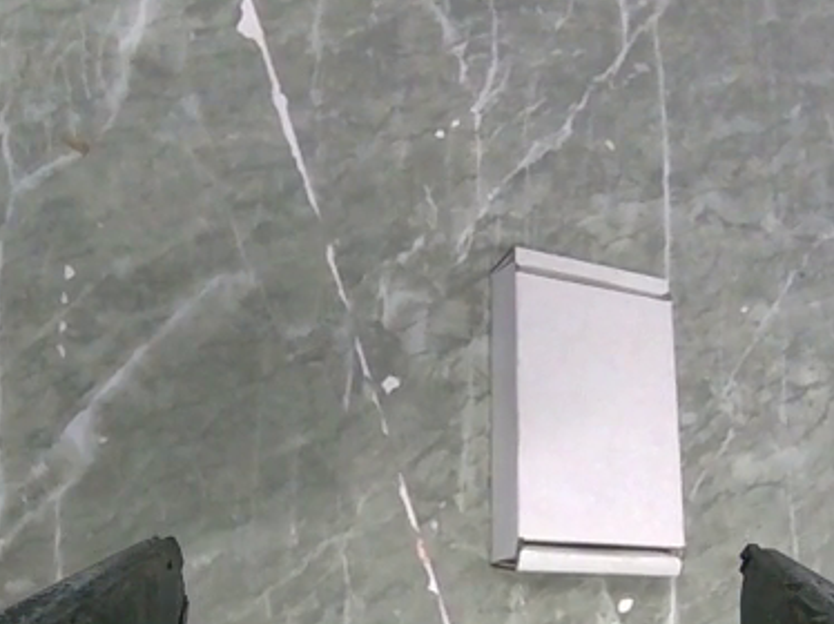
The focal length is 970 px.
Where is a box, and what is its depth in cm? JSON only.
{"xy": [587, 453], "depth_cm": 40.4}
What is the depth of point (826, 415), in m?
0.509
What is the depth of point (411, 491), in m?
0.394
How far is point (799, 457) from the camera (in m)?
0.495
